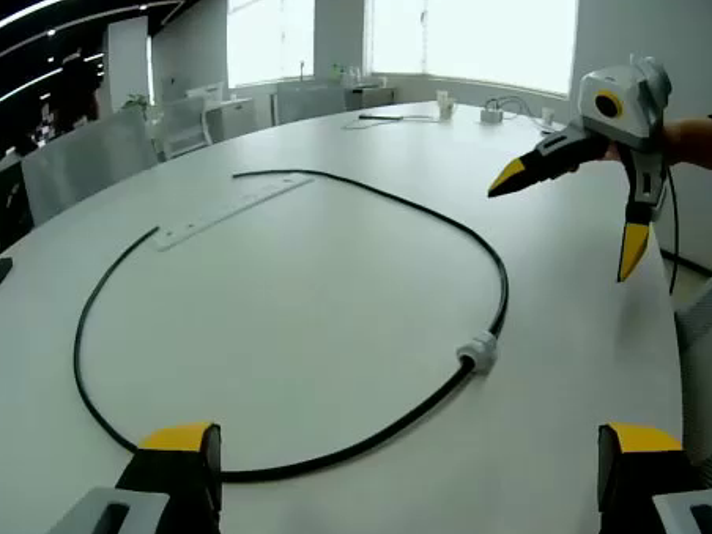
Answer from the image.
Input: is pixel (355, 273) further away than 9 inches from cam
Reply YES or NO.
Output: YES
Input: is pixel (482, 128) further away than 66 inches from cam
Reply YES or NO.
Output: NO
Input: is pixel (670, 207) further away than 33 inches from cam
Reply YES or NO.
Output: YES
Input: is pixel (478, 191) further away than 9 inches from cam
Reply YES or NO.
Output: YES
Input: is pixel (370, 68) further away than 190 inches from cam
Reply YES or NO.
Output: NO
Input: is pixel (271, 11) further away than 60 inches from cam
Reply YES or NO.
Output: YES
